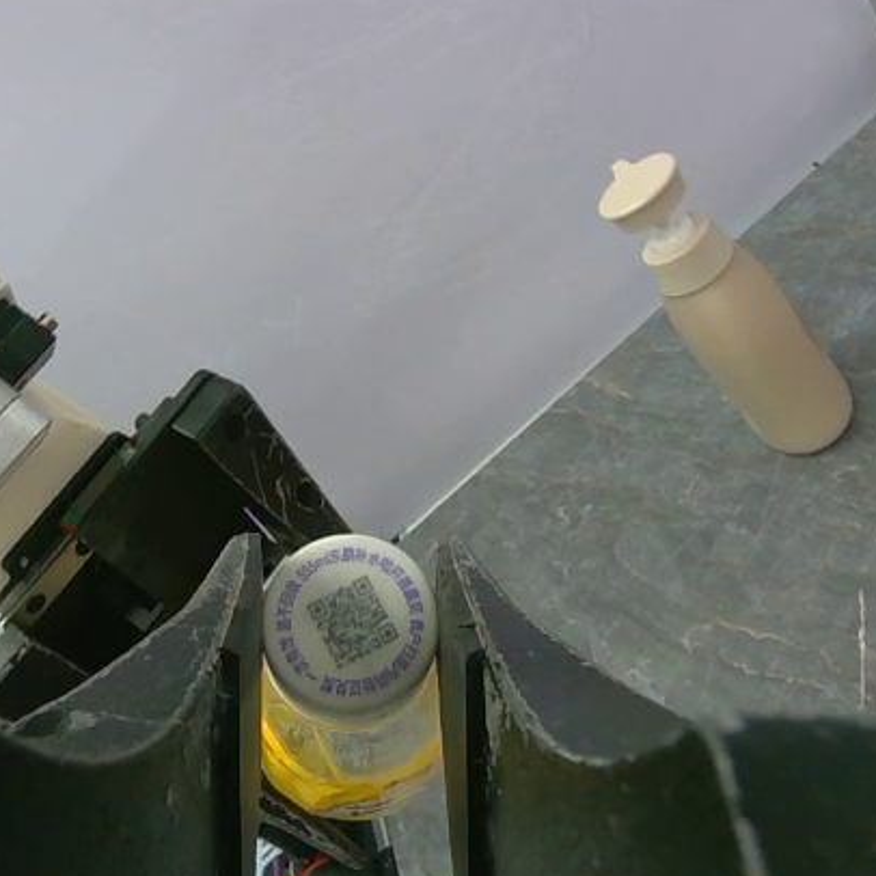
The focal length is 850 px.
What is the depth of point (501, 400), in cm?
83.9
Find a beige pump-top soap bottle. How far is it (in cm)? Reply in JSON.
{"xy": [732, 313], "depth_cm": 47.6}
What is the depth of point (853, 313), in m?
0.576
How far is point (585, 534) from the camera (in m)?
0.629
